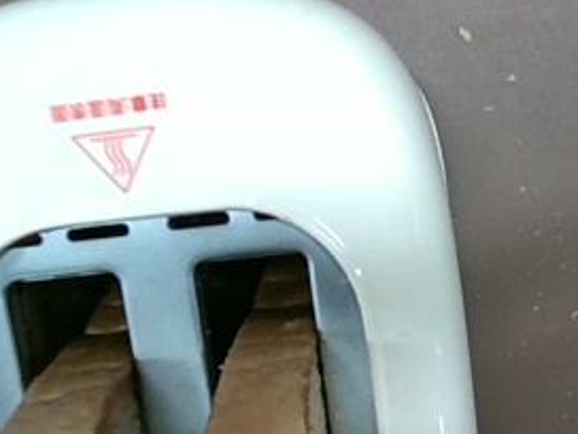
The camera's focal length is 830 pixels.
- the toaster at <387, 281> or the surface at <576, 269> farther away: the surface at <576, 269>
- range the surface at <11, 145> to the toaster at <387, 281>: 8 cm
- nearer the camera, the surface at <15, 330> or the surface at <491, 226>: the surface at <15, 330>
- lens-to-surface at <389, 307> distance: 18 cm
